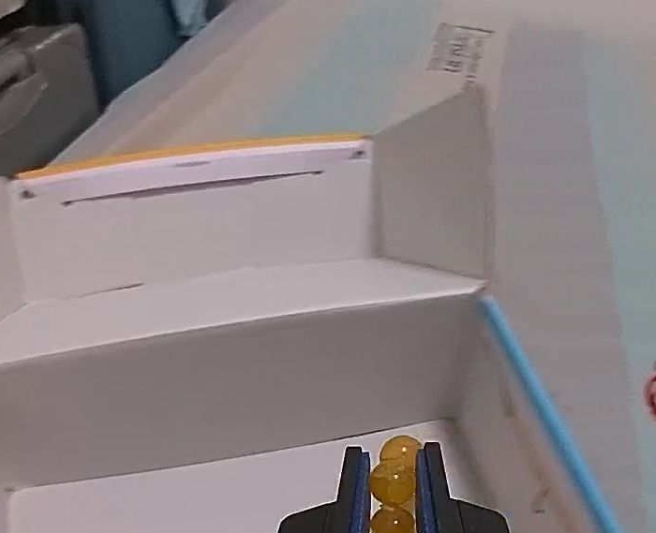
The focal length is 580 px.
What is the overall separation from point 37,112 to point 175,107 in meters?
0.225

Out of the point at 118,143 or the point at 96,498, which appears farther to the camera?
the point at 118,143

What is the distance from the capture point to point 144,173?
0.498 m

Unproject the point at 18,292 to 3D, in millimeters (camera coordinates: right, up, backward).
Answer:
(-280, -16, -466)

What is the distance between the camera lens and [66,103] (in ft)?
2.740

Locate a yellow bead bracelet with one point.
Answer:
[396, 531]

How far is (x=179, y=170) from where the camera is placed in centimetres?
50.2

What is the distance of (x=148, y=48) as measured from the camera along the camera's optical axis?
0.995m

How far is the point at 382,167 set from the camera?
52.3 centimetres

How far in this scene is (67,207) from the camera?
487 millimetres

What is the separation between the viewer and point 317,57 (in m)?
0.944

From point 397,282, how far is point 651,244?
0.379 meters

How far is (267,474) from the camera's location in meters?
0.360

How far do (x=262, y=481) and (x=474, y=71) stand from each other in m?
0.796

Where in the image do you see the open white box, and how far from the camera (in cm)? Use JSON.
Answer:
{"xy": [207, 391], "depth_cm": 32.5}

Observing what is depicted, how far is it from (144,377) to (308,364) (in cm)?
9.5

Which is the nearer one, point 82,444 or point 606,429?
point 82,444

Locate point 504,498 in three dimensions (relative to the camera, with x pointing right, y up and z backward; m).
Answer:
(0.107, -0.141, -0.319)

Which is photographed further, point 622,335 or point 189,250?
point 189,250
